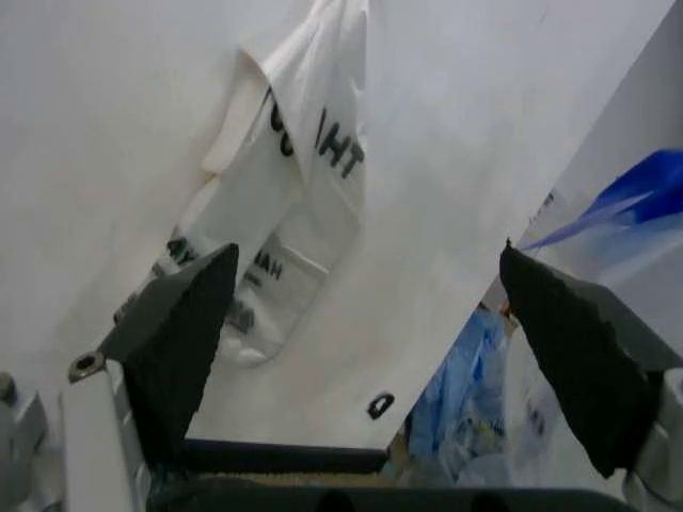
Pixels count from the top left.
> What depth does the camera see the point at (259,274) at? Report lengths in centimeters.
Approximately 42.9 cm.
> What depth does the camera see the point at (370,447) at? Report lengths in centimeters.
It's about 75.6 cm away.
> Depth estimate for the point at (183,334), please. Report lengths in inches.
The camera is 3.5 in from the point at (183,334).
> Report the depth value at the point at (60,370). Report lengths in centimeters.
It's roughly 37.9 cm from the lens.
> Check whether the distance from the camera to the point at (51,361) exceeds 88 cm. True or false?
False.
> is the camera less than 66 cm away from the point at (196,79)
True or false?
True.
